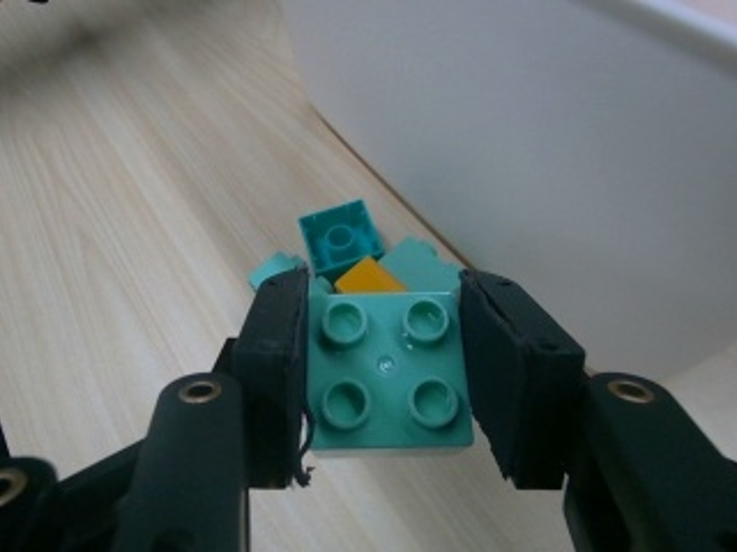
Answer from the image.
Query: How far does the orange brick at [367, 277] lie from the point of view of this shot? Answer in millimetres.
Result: ~202 mm
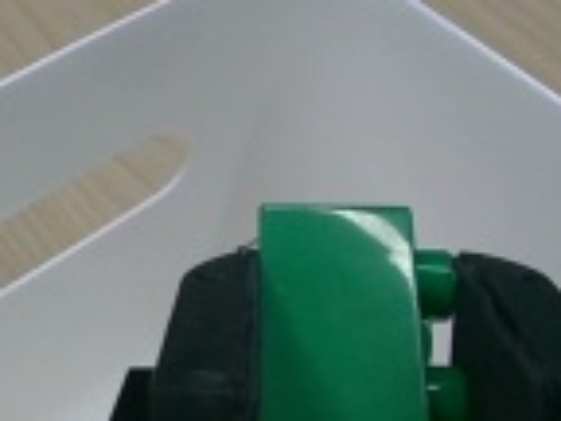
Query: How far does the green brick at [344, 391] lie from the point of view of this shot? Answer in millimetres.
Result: ~95 mm
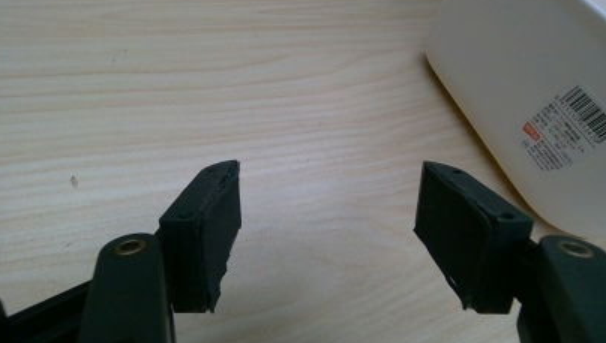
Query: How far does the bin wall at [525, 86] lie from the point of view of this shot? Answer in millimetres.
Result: ~156 mm
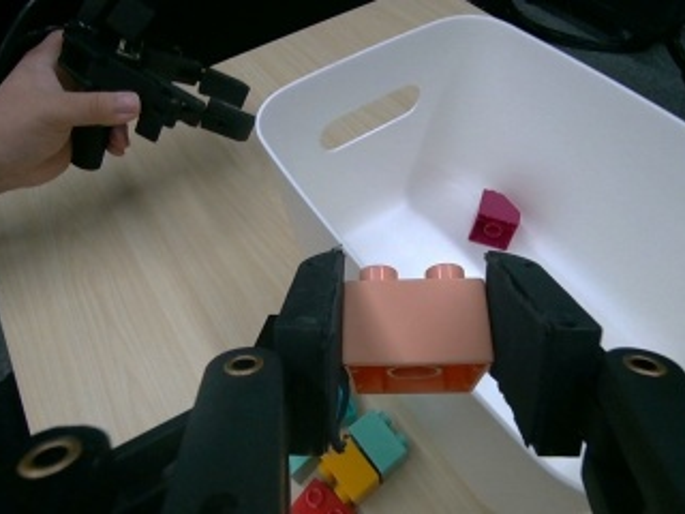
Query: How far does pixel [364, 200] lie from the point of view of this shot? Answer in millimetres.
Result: ~372 mm
